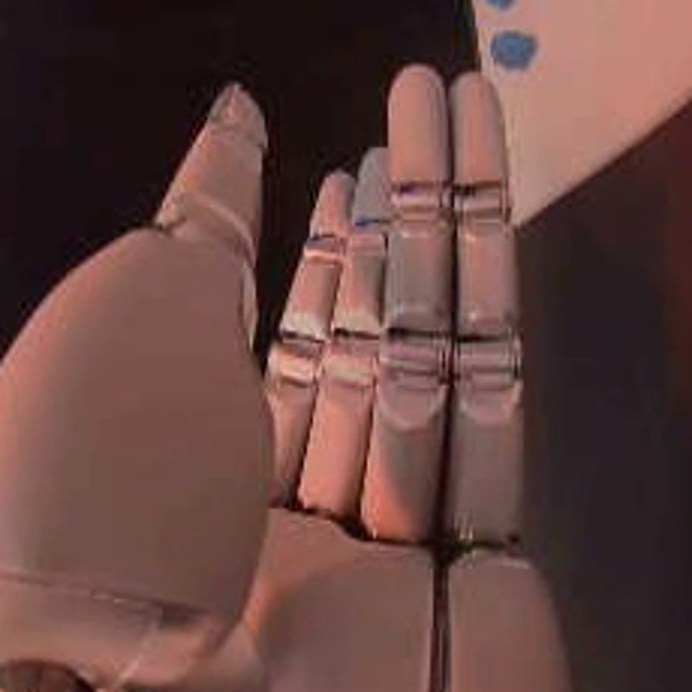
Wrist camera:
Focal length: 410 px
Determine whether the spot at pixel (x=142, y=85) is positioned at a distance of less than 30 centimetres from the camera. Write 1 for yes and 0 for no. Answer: 0
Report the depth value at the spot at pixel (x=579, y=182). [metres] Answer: The spot at pixel (x=579, y=182) sits about 0.193 metres away.
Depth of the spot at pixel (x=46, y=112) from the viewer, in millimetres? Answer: Maybe 695 millimetres.
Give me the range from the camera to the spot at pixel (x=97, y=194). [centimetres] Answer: I'd say 68.5 centimetres.
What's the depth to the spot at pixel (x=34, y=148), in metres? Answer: Looks like 0.696 metres.
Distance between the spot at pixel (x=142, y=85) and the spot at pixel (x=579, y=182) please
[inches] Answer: About 31.7 inches apart.
